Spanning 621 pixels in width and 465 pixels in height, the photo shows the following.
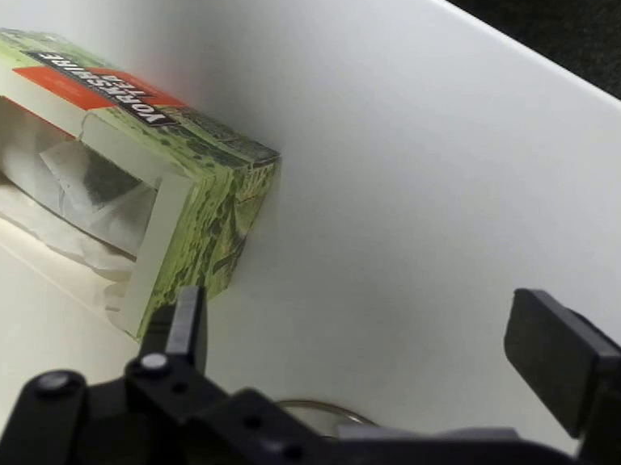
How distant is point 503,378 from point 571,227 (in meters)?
0.12

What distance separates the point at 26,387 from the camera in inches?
3.98

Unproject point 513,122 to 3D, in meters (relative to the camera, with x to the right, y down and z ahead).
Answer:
(0.126, -0.069, 0.385)

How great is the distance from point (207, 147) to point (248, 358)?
0.669 feet

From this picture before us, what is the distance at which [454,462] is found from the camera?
9.4 cm

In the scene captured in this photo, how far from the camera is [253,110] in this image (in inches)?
17.68

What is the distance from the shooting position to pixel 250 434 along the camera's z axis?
0.09 metres

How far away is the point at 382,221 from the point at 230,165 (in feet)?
0.40

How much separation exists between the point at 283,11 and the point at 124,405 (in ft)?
1.20

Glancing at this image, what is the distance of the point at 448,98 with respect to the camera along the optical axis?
396mm

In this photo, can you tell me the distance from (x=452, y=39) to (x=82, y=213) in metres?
0.29

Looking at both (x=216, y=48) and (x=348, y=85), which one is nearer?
(x=348, y=85)

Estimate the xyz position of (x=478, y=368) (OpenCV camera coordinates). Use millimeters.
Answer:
(118, 97, 434)

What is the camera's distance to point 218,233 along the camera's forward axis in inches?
16.29

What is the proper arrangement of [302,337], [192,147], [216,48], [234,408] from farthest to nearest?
[302,337] > [216,48] > [192,147] > [234,408]

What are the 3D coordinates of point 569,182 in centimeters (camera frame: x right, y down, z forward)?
(15.8, -3.1, 38.2)

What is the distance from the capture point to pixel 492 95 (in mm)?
385

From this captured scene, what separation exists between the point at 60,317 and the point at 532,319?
0.35 metres

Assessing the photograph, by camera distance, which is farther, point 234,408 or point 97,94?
point 97,94

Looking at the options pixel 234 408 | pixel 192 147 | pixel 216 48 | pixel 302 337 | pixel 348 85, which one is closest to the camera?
pixel 234 408

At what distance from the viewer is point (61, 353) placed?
1.339ft

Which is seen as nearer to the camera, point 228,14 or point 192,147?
point 192,147

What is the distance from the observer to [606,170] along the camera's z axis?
0.37 meters
